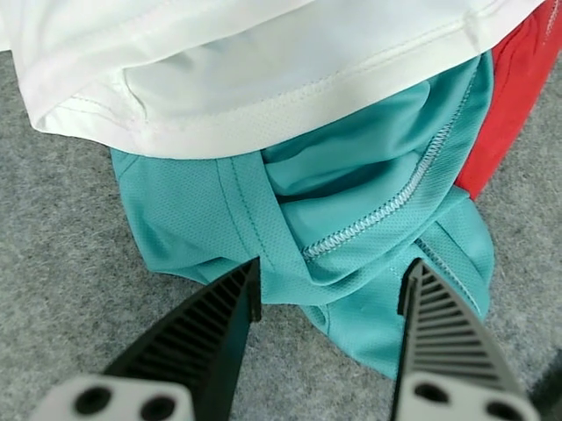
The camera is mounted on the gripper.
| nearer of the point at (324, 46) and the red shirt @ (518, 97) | the point at (324, 46) |
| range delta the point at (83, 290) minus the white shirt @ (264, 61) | 36mm |
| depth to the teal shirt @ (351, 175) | 155mm |
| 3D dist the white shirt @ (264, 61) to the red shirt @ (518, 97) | 133mm |
